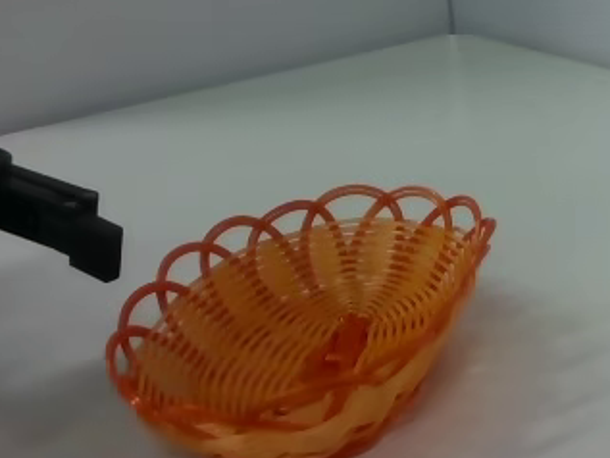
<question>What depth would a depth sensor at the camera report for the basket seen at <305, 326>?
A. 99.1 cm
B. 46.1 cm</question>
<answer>B</answer>
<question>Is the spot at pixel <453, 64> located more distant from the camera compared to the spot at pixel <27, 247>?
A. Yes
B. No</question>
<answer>A</answer>
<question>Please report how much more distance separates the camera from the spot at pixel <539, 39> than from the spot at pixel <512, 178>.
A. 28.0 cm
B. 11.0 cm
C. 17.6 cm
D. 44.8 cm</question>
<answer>A</answer>
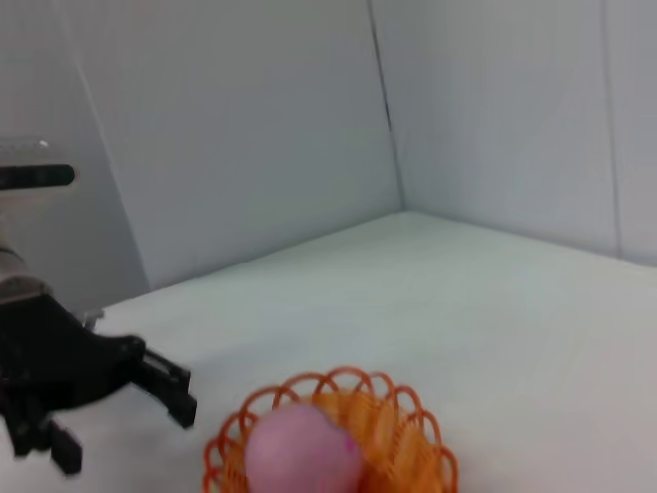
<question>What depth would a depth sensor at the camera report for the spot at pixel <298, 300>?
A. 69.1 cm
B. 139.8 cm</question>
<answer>A</answer>
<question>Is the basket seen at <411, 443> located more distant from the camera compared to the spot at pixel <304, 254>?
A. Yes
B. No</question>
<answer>B</answer>
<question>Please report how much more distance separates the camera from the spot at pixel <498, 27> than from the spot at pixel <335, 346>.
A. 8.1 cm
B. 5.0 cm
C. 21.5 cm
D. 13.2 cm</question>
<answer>D</answer>
